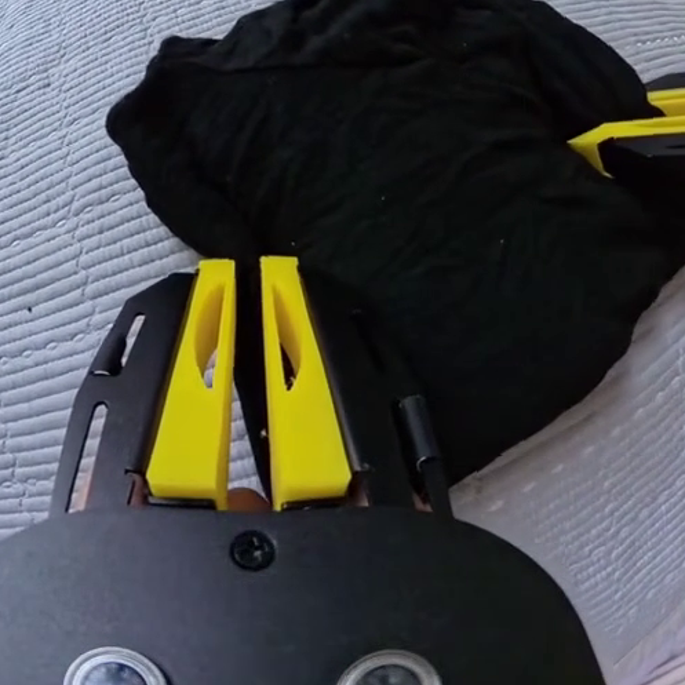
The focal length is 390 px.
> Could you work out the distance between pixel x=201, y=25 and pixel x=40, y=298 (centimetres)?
23
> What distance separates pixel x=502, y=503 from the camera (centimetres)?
19
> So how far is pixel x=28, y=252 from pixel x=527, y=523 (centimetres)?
34
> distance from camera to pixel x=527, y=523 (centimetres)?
19
